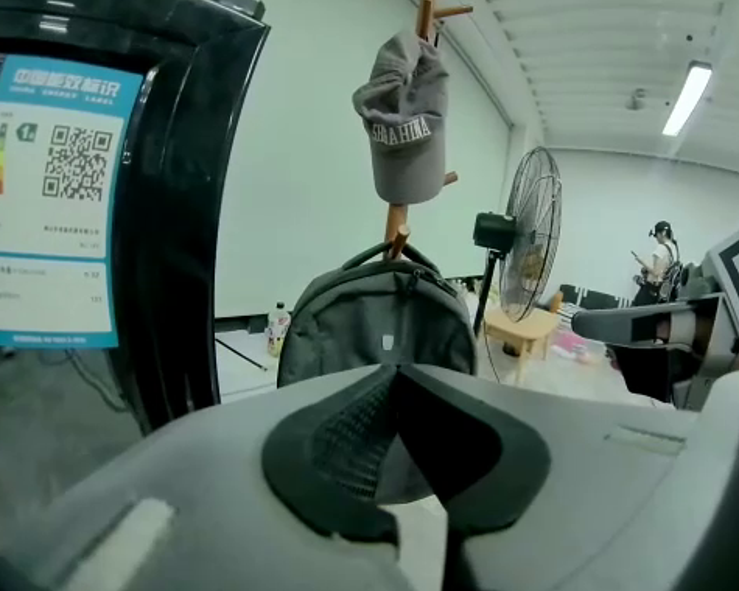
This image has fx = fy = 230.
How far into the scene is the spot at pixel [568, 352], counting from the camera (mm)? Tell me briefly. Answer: 1990 mm.
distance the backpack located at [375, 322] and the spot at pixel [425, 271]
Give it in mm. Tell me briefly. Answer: 106 mm
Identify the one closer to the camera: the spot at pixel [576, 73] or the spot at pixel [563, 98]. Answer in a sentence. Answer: Pretty sure it's the spot at pixel [576, 73].
